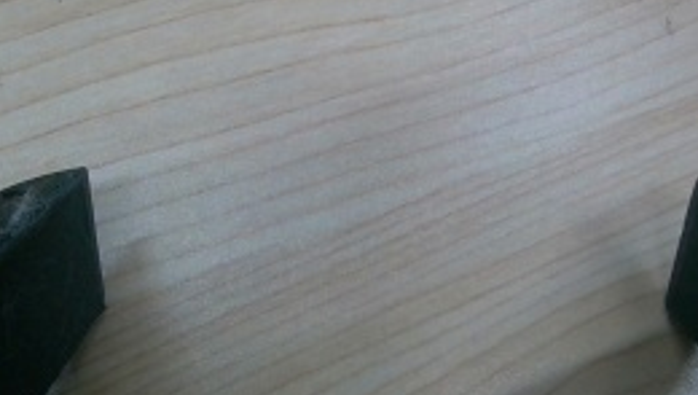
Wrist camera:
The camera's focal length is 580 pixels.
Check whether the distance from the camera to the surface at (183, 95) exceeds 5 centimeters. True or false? true
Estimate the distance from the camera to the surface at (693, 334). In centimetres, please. 9.4
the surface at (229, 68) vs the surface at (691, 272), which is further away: surface at (229, 68)
